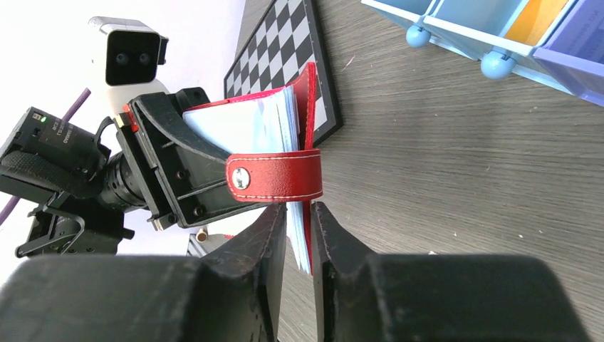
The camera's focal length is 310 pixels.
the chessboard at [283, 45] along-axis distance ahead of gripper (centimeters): 37
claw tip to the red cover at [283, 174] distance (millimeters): 28
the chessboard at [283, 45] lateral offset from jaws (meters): left 0.03
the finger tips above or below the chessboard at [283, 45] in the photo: below
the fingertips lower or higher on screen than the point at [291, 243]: higher
